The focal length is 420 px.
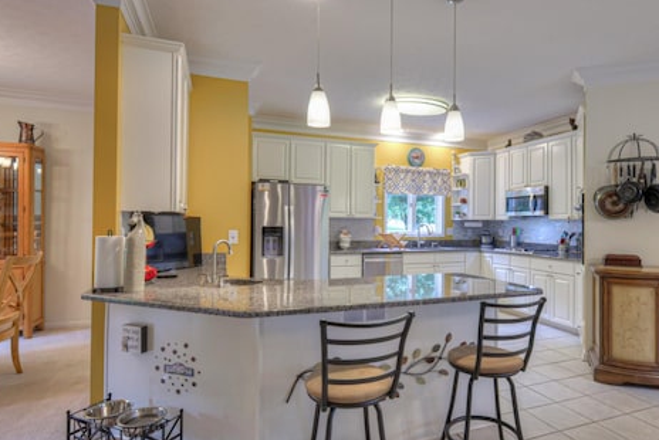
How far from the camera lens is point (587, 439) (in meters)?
2.31

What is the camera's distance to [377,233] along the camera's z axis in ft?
20.3

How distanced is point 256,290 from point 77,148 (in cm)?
391

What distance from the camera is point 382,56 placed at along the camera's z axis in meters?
3.48

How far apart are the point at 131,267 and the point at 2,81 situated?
3.53 m

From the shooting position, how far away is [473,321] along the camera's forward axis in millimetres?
2458

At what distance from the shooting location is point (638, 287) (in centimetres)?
305

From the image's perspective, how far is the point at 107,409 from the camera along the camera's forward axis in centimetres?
229

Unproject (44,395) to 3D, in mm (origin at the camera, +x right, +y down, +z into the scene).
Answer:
(-1986, 1239, 3222)

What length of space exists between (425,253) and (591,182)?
8.30 feet

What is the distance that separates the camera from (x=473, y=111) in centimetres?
496

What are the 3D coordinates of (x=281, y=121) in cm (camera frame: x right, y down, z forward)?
(-60, -129, 564)

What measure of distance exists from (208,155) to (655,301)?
3.78 m

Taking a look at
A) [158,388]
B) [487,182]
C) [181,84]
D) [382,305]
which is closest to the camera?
[382,305]

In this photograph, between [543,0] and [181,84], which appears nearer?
[543,0]

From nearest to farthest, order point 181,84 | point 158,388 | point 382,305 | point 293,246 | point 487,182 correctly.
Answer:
point 382,305, point 158,388, point 181,84, point 293,246, point 487,182

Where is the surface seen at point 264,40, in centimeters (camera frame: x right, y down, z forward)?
(-47, -136, 328)

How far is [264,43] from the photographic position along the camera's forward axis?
3336mm

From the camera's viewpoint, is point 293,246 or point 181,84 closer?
point 181,84

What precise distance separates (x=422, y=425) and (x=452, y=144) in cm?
494

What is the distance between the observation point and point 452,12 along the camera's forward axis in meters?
2.68

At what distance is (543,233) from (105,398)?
5.27 m

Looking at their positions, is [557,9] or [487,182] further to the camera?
[487,182]
